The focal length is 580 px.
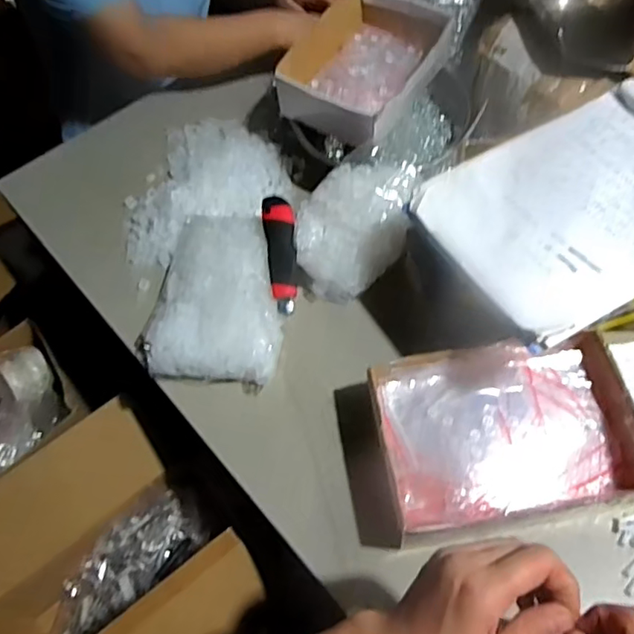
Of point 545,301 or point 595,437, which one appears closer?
point 545,301

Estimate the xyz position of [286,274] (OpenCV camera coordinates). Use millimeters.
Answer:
(-36, -50, 710)

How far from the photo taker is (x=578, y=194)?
584mm

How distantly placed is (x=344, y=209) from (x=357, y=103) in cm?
18.4

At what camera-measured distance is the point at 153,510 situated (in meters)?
0.82

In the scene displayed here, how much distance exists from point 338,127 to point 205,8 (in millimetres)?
519

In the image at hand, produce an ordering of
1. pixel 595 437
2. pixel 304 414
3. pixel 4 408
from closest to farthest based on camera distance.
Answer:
pixel 595 437 < pixel 304 414 < pixel 4 408

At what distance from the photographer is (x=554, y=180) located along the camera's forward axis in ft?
1.95

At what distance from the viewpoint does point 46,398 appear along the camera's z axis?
1.03 meters

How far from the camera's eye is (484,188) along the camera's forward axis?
0.60 m

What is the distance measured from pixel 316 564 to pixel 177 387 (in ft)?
0.84

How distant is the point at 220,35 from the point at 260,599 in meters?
0.82

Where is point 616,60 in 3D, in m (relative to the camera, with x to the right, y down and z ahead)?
(0.359, -0.306, 0.695)

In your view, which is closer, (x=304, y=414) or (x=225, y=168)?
(x=304, y=414)

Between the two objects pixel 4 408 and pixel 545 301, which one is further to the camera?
pixel 4 408

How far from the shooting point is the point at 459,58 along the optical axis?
0.90 metres

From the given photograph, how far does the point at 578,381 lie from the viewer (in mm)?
603

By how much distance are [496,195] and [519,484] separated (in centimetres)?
28.9

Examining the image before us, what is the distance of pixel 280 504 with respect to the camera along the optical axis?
2.030 ft

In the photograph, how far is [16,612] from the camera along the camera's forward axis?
0.78 meters

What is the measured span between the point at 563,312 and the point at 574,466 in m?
0.16

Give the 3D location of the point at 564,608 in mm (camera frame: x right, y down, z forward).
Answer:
(151, 177, 343)

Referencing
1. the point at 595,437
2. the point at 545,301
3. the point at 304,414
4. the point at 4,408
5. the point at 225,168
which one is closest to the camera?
the point at 545,301
